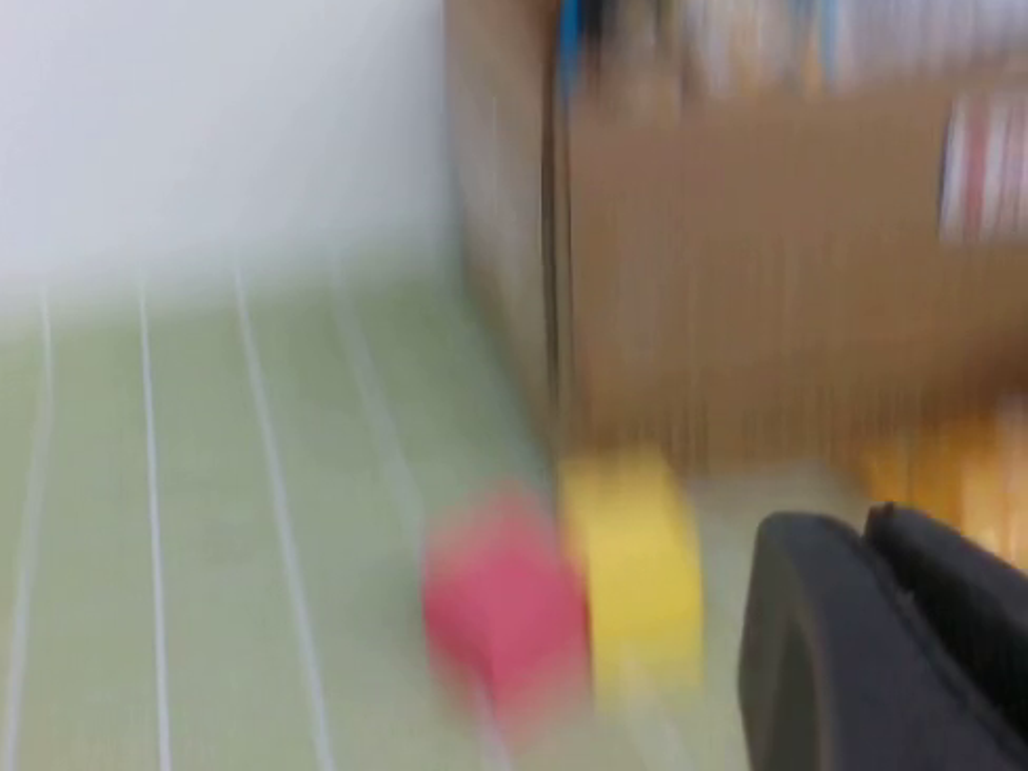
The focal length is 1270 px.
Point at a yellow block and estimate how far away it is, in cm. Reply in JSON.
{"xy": [633, 561], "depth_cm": 40.5}
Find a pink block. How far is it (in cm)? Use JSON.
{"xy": [506, 605], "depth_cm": 39.3}
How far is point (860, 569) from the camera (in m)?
0.097
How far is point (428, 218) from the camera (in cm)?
69.0
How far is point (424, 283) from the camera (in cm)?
67.8
